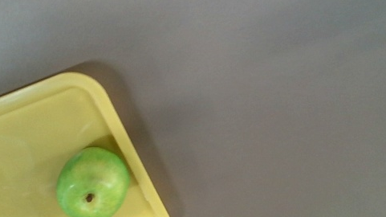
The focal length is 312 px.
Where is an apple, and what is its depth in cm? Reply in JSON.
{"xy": [93, 183], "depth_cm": 32.6}
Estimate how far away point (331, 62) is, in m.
0.366
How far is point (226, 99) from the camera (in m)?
0.374
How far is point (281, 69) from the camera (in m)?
0.363
